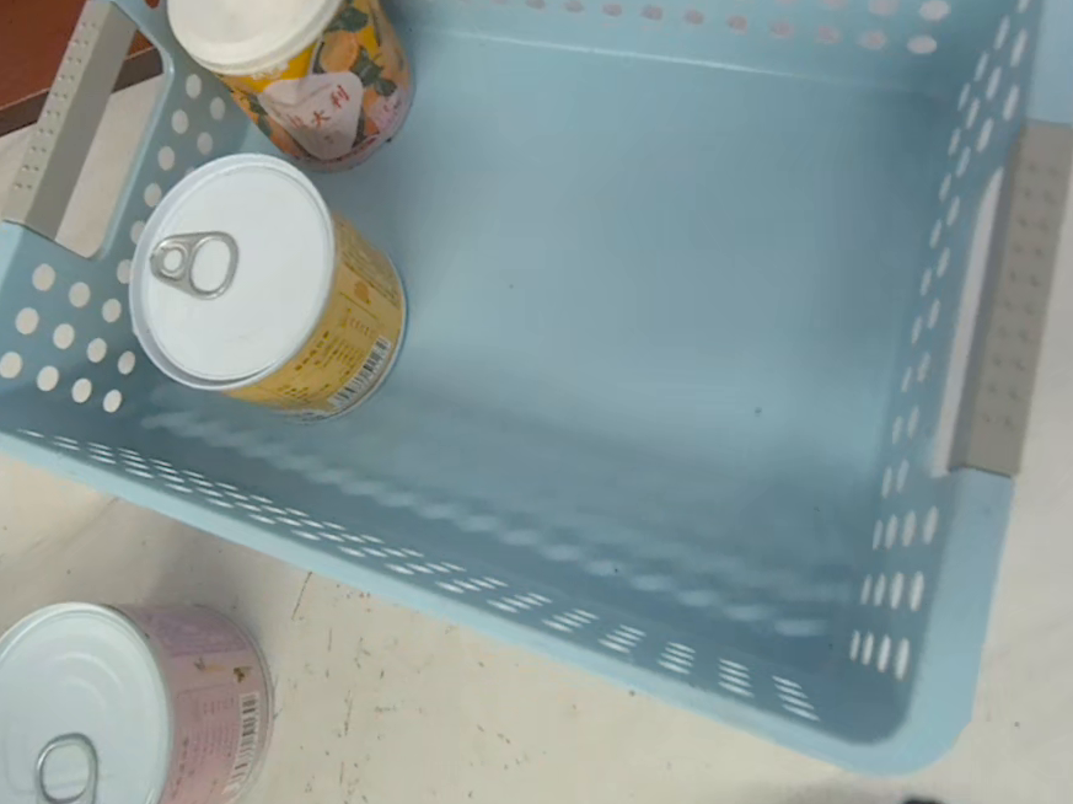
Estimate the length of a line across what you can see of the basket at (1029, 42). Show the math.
True size ≈ 30.2 cm
Edge pixels: (30, 141), (1041, 340)
Size in pixels = sqrt((1041 - 30)^2 + (340 - 141)^2) = 1030 px
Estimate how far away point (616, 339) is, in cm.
29.7
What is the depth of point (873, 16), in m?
0.263
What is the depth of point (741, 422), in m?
0.279
